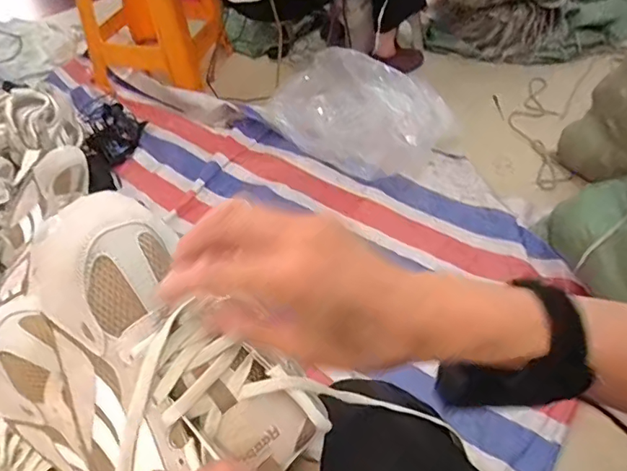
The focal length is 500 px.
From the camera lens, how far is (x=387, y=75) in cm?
123.5

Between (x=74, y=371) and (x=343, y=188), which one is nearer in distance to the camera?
(x=74, y=371)

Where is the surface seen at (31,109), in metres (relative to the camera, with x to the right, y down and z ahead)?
(-0.656, -0.293, 1.159)

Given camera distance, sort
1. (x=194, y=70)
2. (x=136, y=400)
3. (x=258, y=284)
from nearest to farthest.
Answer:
1. (x=258, y=284)
2. (x=136, y=400)
3. (x=194, y=70)

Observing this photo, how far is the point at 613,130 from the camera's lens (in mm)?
1183

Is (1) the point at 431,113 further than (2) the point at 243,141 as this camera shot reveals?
No

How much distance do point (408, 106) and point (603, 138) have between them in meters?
0.48

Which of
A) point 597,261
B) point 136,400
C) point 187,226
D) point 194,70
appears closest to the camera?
point 136,400

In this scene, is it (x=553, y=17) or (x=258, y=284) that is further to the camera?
(x=553, y=17)

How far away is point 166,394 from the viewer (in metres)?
0.29

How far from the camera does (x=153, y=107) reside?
5.010 feet

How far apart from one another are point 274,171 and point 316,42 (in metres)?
0.62

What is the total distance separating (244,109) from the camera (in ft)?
4.66

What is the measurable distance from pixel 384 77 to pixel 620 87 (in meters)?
0.53

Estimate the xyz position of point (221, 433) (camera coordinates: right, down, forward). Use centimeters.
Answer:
(-5.3, 11.4, 28.6)

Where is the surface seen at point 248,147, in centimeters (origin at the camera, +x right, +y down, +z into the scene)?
(-18.5, -25.0, 142.1)

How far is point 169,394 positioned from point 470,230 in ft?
3.30

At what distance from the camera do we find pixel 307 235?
9.24 inches

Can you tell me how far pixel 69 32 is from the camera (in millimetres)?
1840

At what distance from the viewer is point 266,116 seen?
4.550 ft

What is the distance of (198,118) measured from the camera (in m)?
1.49

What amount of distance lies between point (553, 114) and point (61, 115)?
1.37 metres

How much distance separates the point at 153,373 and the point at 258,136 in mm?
1180
